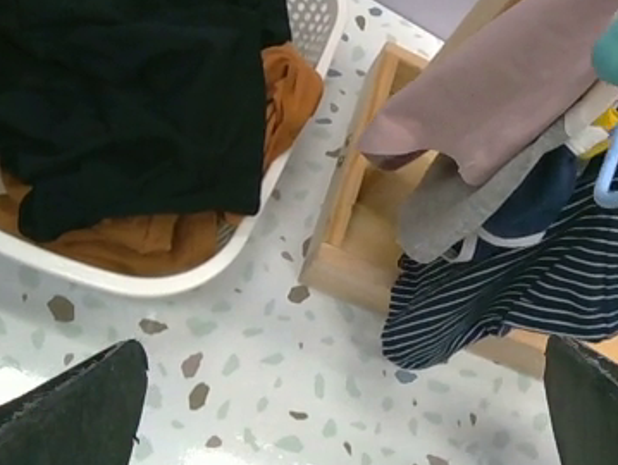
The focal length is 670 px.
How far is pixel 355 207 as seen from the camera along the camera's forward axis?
582 mm

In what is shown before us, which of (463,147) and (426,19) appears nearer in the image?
(463,147)

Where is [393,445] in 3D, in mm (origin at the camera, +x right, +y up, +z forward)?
(66, -166, 518)

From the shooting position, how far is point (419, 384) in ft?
1.792

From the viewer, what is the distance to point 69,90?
16.41 inches

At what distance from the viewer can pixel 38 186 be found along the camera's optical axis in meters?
0.405

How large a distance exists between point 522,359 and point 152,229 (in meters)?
0.324

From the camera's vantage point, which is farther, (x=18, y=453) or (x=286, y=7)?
(x=286, y=7)

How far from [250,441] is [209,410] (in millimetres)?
37

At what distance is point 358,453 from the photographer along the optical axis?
508 mm

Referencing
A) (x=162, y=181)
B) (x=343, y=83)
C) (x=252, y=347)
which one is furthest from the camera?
(x=343, y=83)

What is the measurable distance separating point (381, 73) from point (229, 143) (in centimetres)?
22.7

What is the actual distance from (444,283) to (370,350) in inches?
5.19

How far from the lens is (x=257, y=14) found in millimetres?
496

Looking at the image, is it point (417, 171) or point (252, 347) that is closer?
point (252, 347)

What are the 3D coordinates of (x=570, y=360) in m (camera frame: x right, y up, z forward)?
(0.051, -0.025, 0.125)

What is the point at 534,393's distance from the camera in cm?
57.5

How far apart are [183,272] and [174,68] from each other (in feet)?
0.414

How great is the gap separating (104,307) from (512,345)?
319 millimetres

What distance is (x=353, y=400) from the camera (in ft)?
1.719

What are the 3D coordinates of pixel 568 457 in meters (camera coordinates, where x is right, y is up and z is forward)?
(0.051, -0.044, 0.125)

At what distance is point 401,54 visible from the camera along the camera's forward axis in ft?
2.007

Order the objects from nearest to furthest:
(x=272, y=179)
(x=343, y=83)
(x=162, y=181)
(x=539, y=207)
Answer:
(x=539, y=207) < (x=162, y=181) < (x=272, y=179) < (x=343, y=83)
